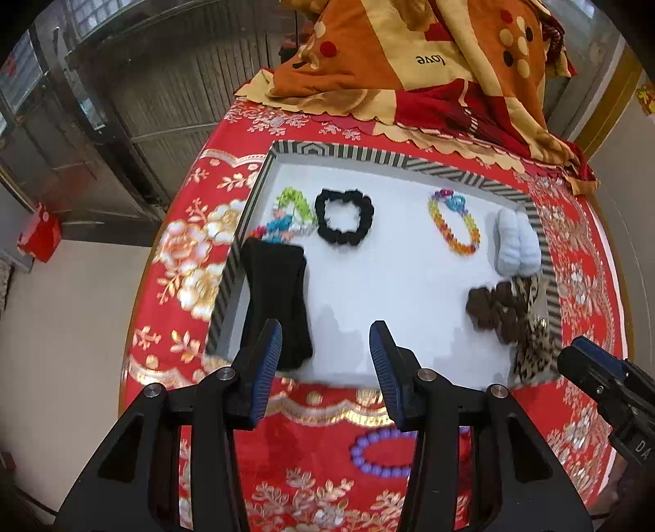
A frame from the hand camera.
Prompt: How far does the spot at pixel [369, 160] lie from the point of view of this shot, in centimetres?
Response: That's 25.8 cm.

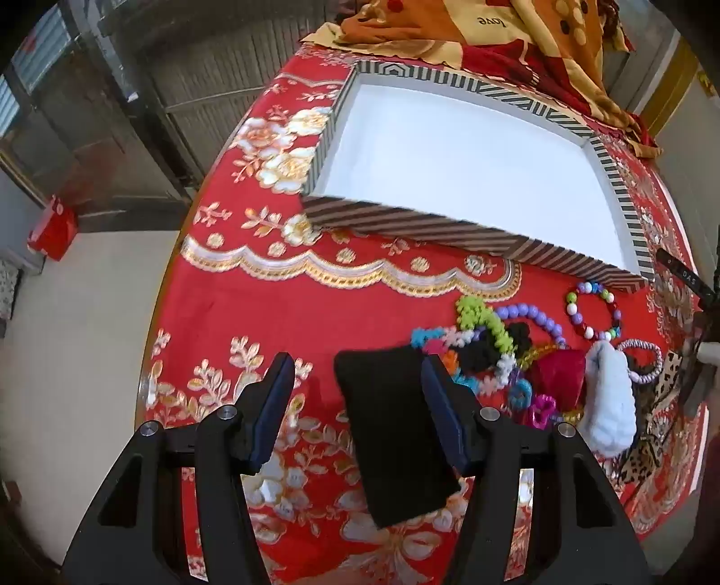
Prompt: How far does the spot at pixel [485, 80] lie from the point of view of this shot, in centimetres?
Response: That's 29.2 cm.

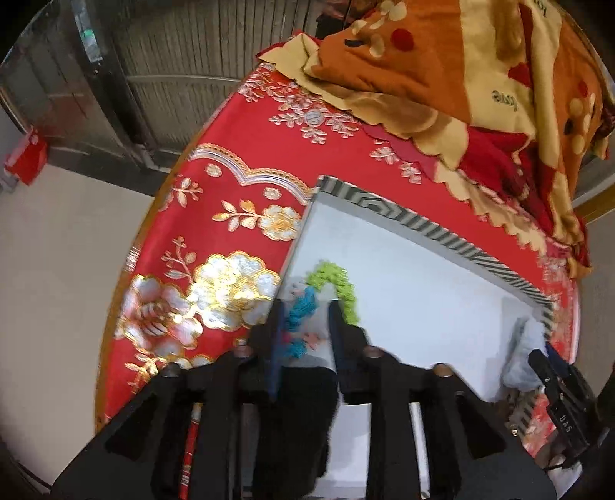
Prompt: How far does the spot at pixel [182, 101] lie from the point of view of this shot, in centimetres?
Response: That's 59.4 cm.

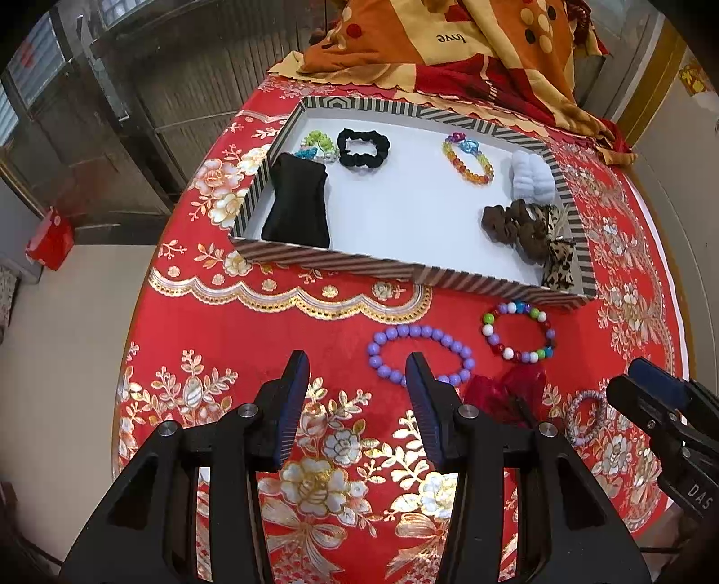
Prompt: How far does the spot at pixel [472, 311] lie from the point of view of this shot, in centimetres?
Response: That's 21.7 cm.

